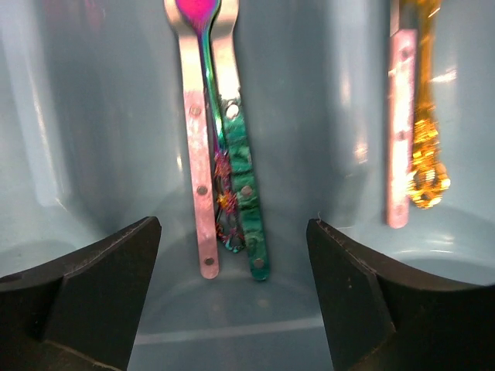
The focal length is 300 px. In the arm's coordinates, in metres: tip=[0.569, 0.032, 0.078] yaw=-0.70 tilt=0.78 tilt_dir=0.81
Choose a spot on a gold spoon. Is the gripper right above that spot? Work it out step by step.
Gold spoon: at (427, 154)
Spot straight below the gripper: (232, 212)
Gap right in the picture ~ 0.115 m
Gap up in the picture ~ 0.034 m
Picture right, in the arm's axes = (cos(yaw), sin(yaw)) = (cos(-0.70), sin(-0.70)) = (0.765, -0.644)
Picture up, in the arm's axes = (-sin(yaw), cos(yaw)) = (0.644, 0.765)
Move = gap right * picture right + gap up * picture up = 0.115 * (0.765, -0.644) + 0.034 * (0.644, 0.765) = (0.110, -0.048) m
Goal = tip + move = (0.569, 0.032) + (0.110, -0.048) = (0.679, -0.016) m
Length of the move = sqrt(0.110**2 + (-0.048)**2) = 0.120 m
Lined up (within 0.02 m)? 0.120 >= 0.02, so no
